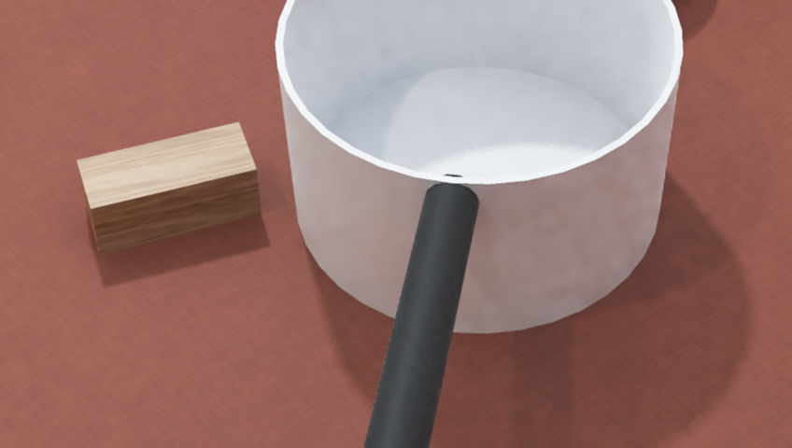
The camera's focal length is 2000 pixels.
> distance from camera to the pot near 474,123 (inches)?
Approx. 36.6 inches.
> Kindly provide the distance between the spot at 576,153 and the spot at 577,166. Measure in inches.
Approx. 5.2 inches.
> how much further back is the block near 169,187 compared to the spot at 428,392
Measure in inches.
Approx. 7.3 inches.
> What depth does the camera see the spot at 444,397 at (inches)?
Approx. 32.6 inches.
> How far is the spot at 449,412 from me, looking through this camera (inches)?
Approx. 32.3 inches.
> Which is at less depth: the spot at 577,166 or the spot at 576,153?
The spot at 577,166.
> From the camera, how far is the spot at 559,127 (inches)?
Approx. 36.5 inches.
